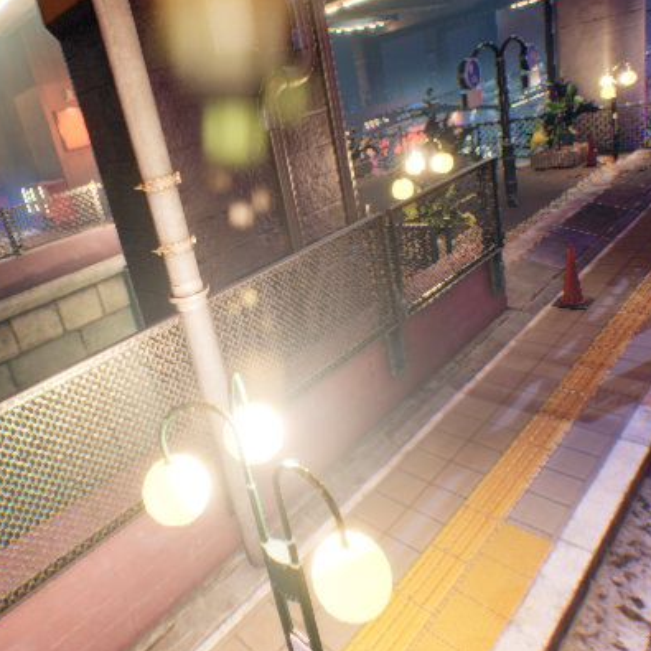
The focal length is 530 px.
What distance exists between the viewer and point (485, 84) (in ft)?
129

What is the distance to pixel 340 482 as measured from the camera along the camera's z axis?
205 inches

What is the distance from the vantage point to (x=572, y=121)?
50.8ft

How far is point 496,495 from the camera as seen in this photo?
488 centimetres

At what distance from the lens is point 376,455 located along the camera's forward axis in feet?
18.0

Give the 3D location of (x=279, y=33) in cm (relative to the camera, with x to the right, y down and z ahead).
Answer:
(-55, -347, 587)

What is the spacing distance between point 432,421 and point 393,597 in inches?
82.6

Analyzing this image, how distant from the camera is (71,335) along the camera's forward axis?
13.6 m

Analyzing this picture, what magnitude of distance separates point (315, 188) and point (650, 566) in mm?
4830

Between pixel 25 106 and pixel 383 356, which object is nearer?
pixel 383 356

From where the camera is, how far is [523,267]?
8.76m

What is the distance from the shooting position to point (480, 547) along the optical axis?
443 centimetres

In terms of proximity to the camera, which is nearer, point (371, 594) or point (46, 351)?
point (371, 594)

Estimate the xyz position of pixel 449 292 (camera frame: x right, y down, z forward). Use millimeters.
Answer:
(1425, -442, 6618)

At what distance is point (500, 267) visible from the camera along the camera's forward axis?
735cm

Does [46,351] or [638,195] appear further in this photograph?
[46,351]

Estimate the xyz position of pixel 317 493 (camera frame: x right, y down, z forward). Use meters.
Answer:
(-0.12, 1.50, 5.08)

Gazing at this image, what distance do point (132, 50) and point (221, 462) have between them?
295 cm

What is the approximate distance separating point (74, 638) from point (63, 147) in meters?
20.8

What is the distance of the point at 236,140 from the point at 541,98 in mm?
57593

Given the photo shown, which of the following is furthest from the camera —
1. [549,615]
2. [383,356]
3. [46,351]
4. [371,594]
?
[46,351]

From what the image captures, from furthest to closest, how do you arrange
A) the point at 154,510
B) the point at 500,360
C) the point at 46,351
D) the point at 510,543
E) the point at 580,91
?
1. the point at 580,91
2. the point at 46,351
3. the point at 500,360
4. the point at 510,543
5. the point at 154,510

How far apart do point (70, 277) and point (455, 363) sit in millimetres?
10511
